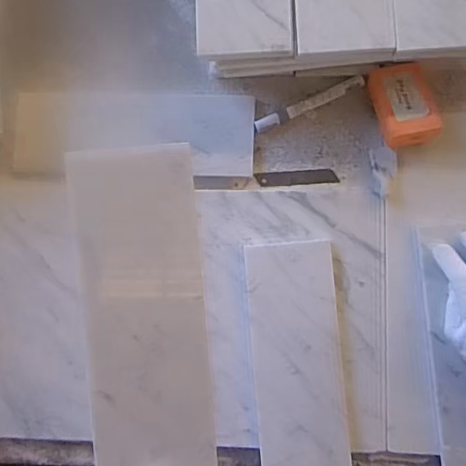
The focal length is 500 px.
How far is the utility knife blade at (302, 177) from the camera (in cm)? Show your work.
Opposite edges: (256, 181), (336, 175)
Physical span parallel to the image plane ~ 10.0 cm
Apparent span = sqrt((336 - 256)**2 + (181 - 175)**2) = 80 px
Distance = focal length * physical span / apparent span = 500 * 10.0 / 80 = 62.5 cm
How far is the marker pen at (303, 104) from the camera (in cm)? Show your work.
Opposite edges: (253, 129), (364, 78)
Physical span parallel to the image plane ~ 14.9 cm
Apparent span = sqrt((364 - 253)**2 + (129 - 78)**2) = 122 px
Distance = focal length * physical span / apparent span = 500 * 14.9 / 122 = 61.1 cm
